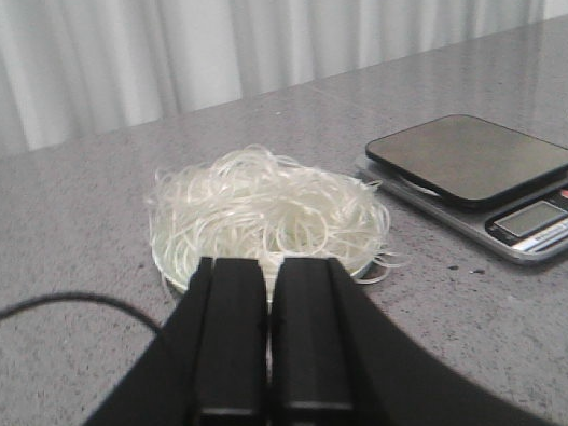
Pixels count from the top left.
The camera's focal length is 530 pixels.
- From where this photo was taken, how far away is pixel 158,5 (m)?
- Close to 0.719 meters.
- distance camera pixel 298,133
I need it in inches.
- Roughly 25.8 inches from the viewpoint.
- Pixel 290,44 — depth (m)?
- Pixel 290,44 sits about 0.813 meters away.
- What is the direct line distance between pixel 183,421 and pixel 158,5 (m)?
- Looks like 0.742 meters.
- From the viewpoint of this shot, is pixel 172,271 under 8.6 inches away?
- no
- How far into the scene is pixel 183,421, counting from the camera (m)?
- That's 0.067 meters.
